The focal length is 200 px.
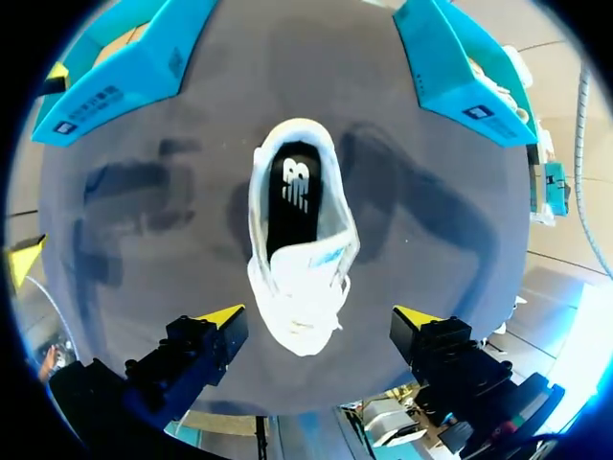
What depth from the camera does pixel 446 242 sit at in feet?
1.115

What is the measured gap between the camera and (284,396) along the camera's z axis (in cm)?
31.2

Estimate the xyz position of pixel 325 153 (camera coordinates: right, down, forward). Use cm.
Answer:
(0.4, -7.3, 16.9)

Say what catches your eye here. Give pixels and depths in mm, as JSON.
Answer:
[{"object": "black insole", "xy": [292, 195], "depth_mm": 217}]

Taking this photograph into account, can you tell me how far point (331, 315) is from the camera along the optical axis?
0.635ft

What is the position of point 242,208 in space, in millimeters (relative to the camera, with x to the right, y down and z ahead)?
(-100, -36, 247)

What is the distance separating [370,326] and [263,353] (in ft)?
0.621

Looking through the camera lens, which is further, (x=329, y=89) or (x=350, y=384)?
(x=350, y=384)

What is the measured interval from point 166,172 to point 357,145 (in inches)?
10.98

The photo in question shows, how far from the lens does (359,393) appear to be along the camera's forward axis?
1.173ft

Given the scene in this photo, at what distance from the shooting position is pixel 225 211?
242mm

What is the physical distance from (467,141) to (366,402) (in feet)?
7.129

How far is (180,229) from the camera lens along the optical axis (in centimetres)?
23.0

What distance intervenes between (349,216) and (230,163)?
0.564 ft

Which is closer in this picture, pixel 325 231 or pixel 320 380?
pixel 325 231

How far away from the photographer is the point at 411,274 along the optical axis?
0.328 metres

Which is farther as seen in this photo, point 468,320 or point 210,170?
point 468,320

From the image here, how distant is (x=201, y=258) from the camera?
243 millimetres
